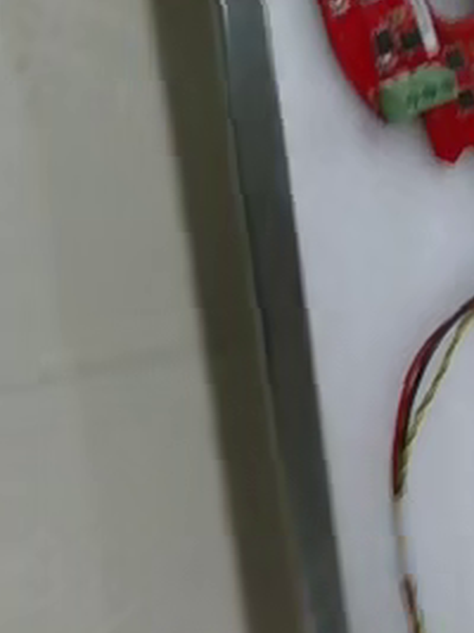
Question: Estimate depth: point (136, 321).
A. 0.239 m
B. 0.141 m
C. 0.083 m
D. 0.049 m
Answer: A

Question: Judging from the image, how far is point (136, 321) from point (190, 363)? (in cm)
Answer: 1.9 cm

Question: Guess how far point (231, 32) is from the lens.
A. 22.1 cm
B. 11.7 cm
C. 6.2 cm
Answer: A

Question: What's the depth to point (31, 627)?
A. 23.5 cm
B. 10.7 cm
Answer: A

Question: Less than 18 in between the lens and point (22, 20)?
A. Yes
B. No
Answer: A

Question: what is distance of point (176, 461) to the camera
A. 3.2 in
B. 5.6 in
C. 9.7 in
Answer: C

